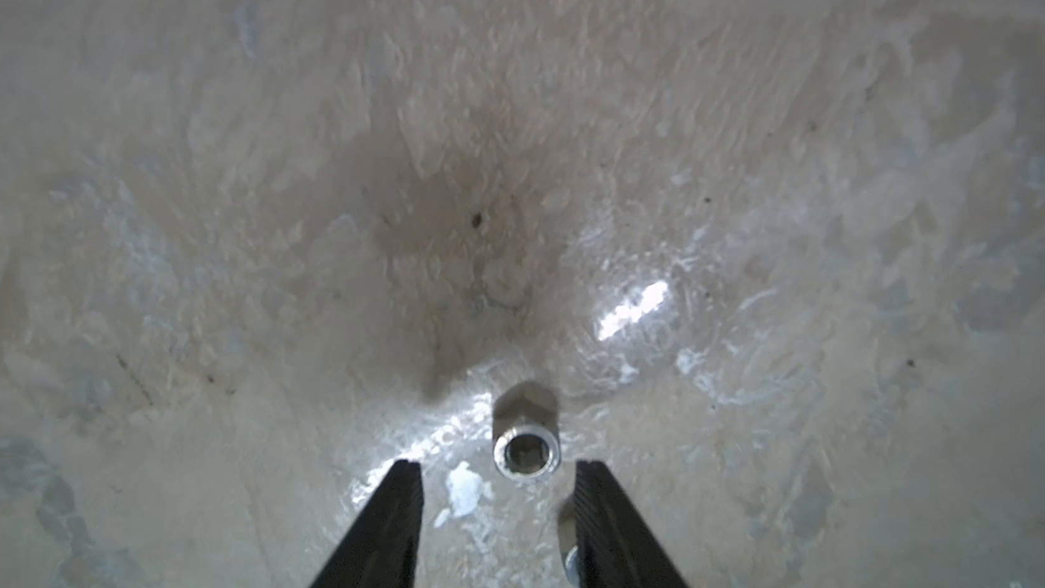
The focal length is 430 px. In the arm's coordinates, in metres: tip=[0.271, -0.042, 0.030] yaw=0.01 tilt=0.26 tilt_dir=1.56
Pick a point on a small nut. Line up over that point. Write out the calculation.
Small nut: pixel (527, 451)
Going straight down, the gripper lands at: (501, 446)
Offset right in the image ≈ 0.007 m
Offset up in the image ≈ -0.003 m
Image right, in the arm's axes = (cos(yaw), sin(yaw)) = (cos(0.01), sin(0.01)) = (1.000, 0.010)
Image up, in the arm's axes = (-sin(yaw), cos(yaw)) = (-0.010, 1.000)
Move = offset right × image right + offset up × image up = 0.007 × (1.000, 0.010) + (-0.003) × (-0.010, 1.000) = (0.007, -0.003) m
Target = tip + move = (0.271, -0.042) + (0.007, -0.003) = (0.278, -0.045) m
Distance to move = √(0.007² + (-0.003)²) = 0.008 m
Lined up before moving (within 0.02 m)? 0.008 < 0.02, so yes
